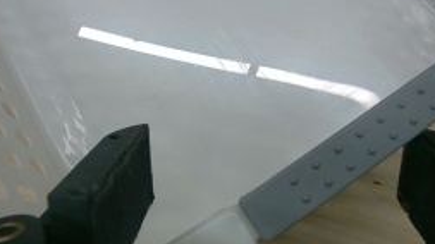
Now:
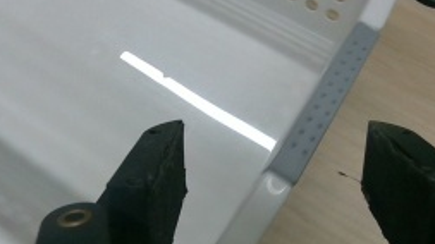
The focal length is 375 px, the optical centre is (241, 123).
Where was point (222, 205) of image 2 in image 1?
[43, 40]
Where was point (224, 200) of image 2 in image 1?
[44, 35]
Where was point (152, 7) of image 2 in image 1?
out of view
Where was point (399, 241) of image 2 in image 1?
on the gripper
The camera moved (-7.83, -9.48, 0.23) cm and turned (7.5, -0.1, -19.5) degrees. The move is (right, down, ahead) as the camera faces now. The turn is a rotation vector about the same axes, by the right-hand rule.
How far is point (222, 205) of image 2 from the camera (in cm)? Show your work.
In image 1: (43, 40)
Lens distortion: small
Corrected for the turn = (43, 40) rotated by (-7.5, 0.1, 19.5) degrees = (80, 31)
Disparity in y = 31 - 205 = -174 px
Pixels from centre = 31 - 123 = -92 px
Depth = (focal length · move down - pixels from centre · move ahead) / disparity = (375 · (-9.48) - (-92) · 0.23) / (-174) = (-3555 - (-21.16)) / (-174) = -3533.84 / (-174) = 20.3 cm
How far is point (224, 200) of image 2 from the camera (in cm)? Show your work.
In image 1: (44, 35)
Lens distortion: small
Corrected for the turn = (44, 35) rotated by (-7.5, 0.1, 19.5) degrees = (82, 27)
Disparity in y = 27 - 200 = -173 px
Pixels from centre = 27 - 123 = -96 px
Depth = (focal length · move down - pixels from centre · move ahead) / disparity = (375 · (-9.48) - (-96) · 0.23) / (-173) = (-3555 - (-22.08)) / (-173) = -3532.92 / (-173) = 20.4 cm
